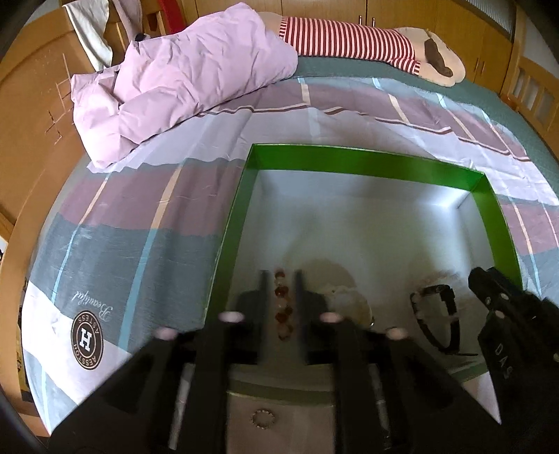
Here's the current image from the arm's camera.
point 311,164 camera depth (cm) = 21
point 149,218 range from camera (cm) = 25
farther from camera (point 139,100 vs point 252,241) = point 139,100
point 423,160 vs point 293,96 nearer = point 423,160
